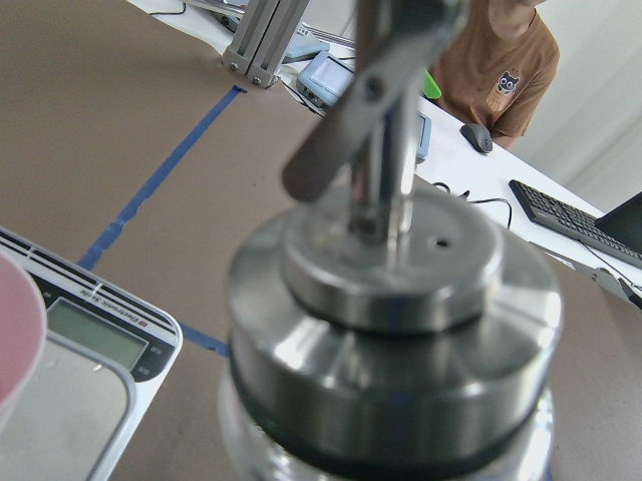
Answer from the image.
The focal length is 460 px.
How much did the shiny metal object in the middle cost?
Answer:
I can't tell what it cost from a photo.
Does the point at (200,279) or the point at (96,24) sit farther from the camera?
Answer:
point at (96,24)
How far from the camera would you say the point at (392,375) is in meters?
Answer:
0.11
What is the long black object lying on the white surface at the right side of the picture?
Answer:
A computer keyboard.
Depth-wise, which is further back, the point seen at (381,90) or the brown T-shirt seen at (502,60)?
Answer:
brown T-shirt
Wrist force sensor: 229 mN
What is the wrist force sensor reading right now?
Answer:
229 mN.
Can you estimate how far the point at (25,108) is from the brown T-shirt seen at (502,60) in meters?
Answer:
1.32
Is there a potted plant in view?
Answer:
No, I don't see any potted plant.
